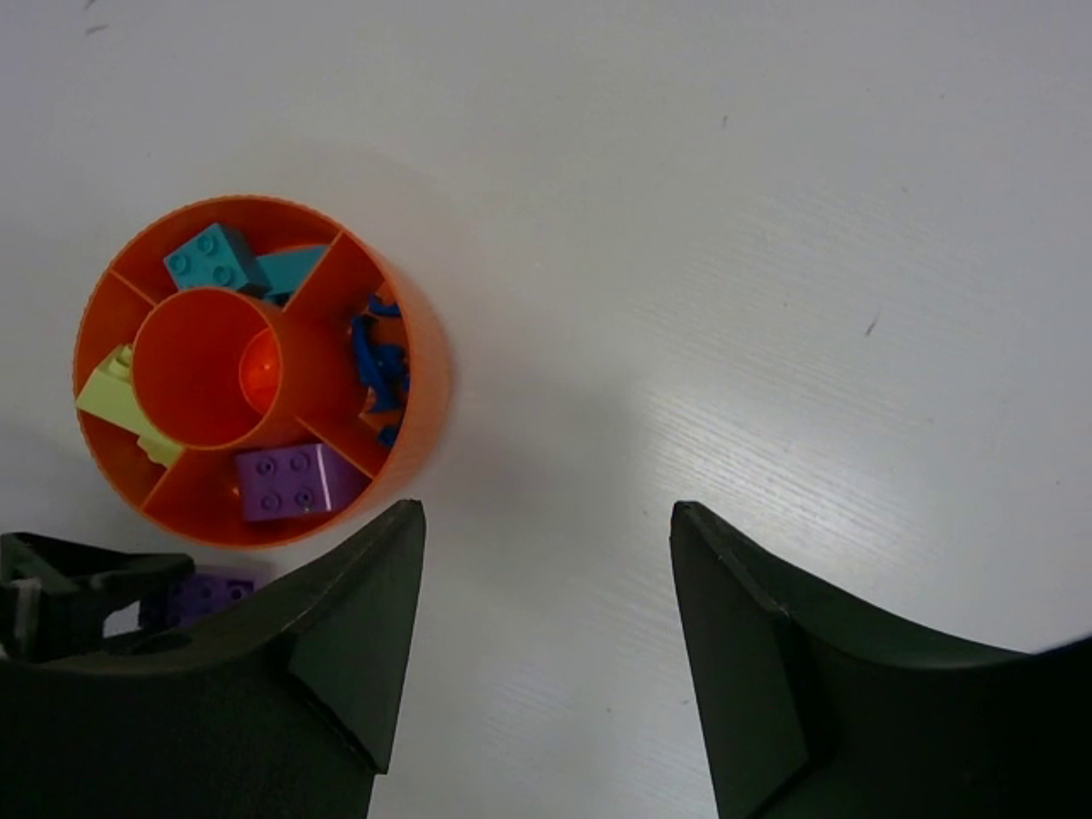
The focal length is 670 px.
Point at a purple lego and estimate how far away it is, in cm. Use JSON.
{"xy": [290, 482], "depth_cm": 30.7}
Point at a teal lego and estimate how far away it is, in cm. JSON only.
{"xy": [214, 260], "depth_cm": 29.5}
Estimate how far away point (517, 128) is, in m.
0.363
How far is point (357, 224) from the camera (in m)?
0.369
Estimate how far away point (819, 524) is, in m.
0.350
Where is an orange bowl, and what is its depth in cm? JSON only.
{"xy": [236, 374], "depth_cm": 31.7}
